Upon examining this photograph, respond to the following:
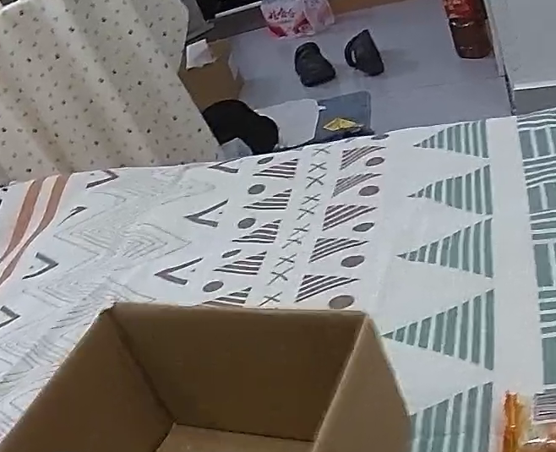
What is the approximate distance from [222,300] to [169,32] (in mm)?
669

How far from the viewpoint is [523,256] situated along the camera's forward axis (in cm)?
41.8

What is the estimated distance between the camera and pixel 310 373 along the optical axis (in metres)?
0.297

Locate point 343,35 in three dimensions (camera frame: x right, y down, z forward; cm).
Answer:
(27.3, -75.6, 242.6)

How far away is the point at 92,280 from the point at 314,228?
0.737ft

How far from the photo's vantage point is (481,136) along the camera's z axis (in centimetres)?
56.8

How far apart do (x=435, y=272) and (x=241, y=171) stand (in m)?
0.287

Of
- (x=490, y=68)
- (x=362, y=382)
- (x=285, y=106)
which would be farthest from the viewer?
(x=285, y=106)

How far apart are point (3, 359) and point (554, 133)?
54.2cm

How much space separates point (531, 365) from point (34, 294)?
1.615 feet

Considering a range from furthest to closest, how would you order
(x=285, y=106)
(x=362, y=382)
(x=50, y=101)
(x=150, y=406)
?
(x=285, y=106), (x=50, y=101), (x=150, y=406), (x=362, y=382)

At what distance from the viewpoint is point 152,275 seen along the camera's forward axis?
0.575 metres

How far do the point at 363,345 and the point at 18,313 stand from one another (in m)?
0.457

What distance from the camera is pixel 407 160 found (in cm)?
57.1

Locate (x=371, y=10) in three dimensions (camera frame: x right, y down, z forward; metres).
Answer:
(0.418, -0.928, 2.589)

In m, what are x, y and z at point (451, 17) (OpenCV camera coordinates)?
(0.543, -0.646, 1.818)

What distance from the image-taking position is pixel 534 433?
27.4 centimetres

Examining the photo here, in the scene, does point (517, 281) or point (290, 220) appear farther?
point (290, 220)

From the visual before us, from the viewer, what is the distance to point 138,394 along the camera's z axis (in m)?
0.352

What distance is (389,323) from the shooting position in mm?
407

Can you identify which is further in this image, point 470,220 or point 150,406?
point 470,220

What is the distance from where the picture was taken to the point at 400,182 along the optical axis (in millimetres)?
550

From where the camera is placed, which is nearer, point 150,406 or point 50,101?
point 150,406
